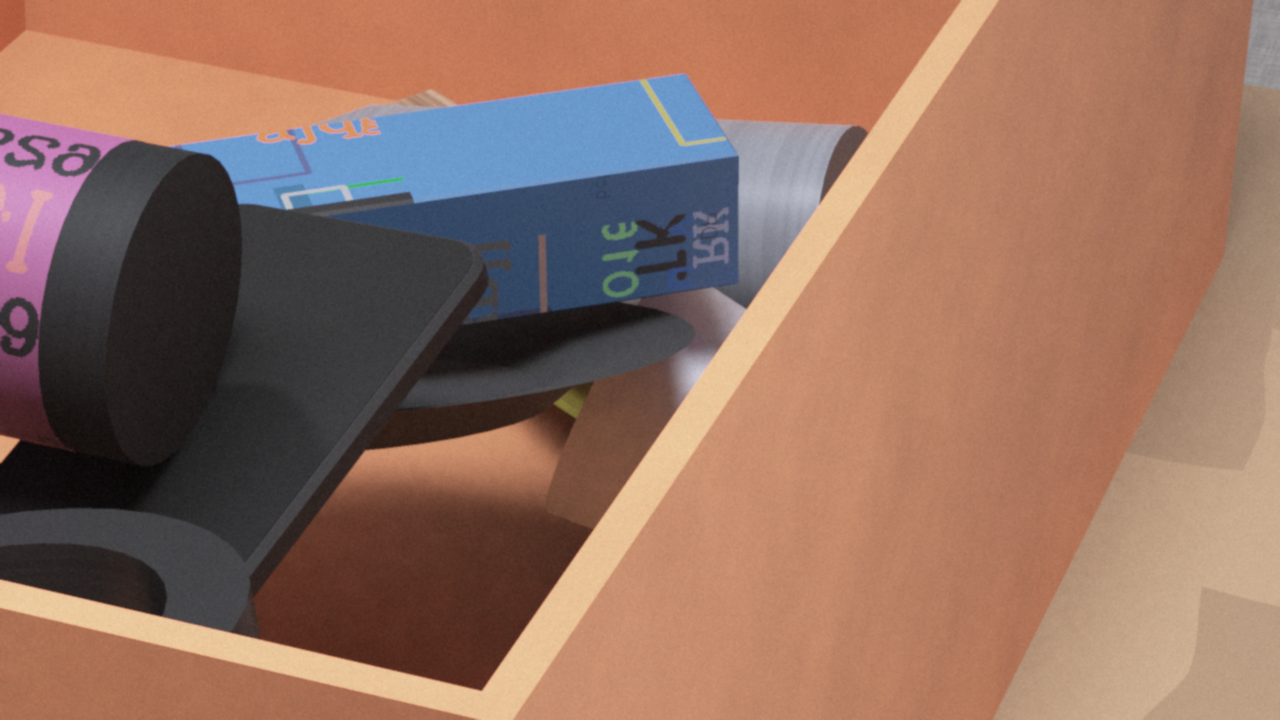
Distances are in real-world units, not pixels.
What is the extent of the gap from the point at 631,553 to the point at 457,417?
24.6cm

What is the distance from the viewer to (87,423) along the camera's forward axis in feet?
2.77

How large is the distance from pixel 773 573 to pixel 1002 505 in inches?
8.37

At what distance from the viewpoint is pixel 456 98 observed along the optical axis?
1303mm

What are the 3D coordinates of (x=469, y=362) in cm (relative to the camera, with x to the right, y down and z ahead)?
(-4.2, 0.1, 101.9)

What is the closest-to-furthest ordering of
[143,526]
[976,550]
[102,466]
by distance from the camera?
[143,526] < [102,466] < [976,550]

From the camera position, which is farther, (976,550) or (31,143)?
(976,550)

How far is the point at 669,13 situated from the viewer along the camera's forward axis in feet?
4.14

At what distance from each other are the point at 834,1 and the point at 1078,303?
23.4cm

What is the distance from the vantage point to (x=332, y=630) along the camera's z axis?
3.452 ft

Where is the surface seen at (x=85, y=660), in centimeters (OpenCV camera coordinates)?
(-8.8, 4.8, 66.6)

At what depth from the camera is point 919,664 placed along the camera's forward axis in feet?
3.06

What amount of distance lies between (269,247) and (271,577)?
16.7cm

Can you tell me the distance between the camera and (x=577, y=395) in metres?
1.13

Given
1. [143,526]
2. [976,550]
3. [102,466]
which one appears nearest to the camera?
[143,526]

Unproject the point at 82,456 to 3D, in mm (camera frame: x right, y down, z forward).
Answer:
(-118, 20, 885)

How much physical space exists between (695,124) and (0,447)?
23.8 cm

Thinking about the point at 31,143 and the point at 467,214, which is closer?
the point at 31,143

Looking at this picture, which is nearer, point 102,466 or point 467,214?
point 102,466

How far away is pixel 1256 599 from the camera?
1083 millimetres

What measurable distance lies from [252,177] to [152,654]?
32.9 centimetres

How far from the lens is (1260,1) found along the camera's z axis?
2959 millimetres

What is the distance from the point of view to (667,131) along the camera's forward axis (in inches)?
39.17
